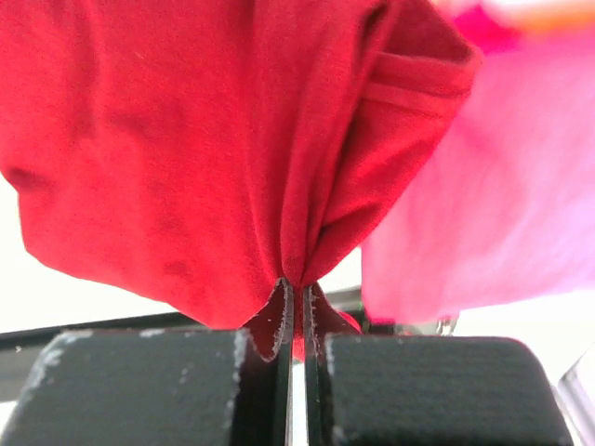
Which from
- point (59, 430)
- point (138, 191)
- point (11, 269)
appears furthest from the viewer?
point (11, 269)

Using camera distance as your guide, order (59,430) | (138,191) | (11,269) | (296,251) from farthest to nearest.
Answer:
(11,269) > (138,191) > (296,251) > (59,430)

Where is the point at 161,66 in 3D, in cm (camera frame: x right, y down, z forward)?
(-6.5, -7.4, 16.6)

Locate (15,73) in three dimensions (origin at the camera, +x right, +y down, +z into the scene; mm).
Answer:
(-147, -78, 183)

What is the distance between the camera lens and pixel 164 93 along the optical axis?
0.172 meters

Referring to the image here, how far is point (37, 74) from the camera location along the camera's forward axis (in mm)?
183

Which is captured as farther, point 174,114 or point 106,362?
point 174,114

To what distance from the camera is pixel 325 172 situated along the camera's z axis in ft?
0.468

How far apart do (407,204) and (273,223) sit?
11.6cm

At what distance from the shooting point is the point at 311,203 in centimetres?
14.4

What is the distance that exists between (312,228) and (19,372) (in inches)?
17.29

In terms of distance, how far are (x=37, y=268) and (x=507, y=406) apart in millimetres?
371

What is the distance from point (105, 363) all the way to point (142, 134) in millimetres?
170

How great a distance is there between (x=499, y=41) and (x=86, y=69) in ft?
0.690

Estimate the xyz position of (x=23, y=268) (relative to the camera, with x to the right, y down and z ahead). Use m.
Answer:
(-0.239, 0.039, 0.305)

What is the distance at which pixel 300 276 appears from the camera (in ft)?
0.462

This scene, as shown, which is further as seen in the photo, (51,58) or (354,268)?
(354,268)

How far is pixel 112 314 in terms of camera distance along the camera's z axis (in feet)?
1.196

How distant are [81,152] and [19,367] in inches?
13.30

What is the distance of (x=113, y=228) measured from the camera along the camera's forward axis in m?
0.208

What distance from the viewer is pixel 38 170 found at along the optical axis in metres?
0.209

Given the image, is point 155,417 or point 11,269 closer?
point 155,417

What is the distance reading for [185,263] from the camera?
0.664 feet
